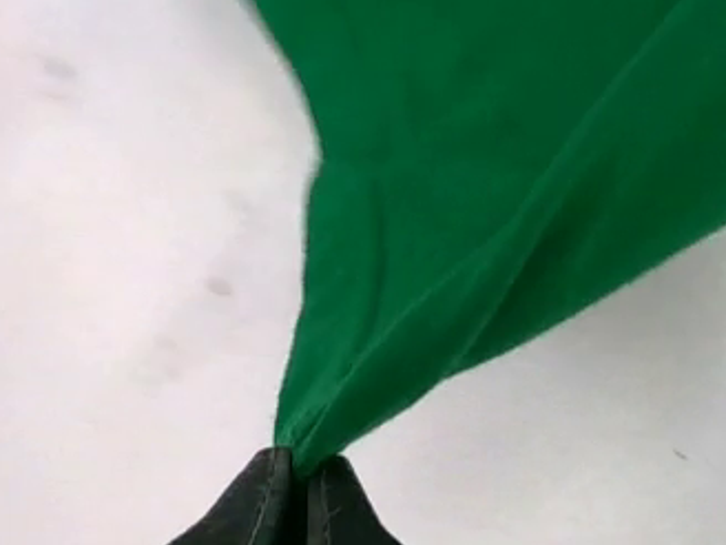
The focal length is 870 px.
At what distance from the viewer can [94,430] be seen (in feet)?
1.050

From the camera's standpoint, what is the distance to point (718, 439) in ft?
0.837

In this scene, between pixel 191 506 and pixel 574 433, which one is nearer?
pixel 574 433

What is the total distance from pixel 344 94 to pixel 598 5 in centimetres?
7.2

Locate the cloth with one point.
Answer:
(523, 153)

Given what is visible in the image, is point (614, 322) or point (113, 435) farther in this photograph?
point (113, 435)

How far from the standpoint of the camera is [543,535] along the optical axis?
27.8cm

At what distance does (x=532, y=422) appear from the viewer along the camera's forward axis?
27.0 cm

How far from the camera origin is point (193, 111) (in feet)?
0.915

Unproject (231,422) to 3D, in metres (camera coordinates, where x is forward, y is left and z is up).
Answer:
(0.302, 0.047, -0.053)

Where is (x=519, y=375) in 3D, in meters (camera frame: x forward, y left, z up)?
(0.268, -0.048, -0.032)

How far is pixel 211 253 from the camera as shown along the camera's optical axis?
0.289 metres

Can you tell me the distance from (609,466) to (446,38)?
13.7 centimetres

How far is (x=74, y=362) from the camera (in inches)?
12.40

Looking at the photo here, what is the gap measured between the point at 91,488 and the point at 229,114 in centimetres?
15.6

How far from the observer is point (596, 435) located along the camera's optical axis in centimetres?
26.5

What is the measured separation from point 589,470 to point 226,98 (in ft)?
0.532
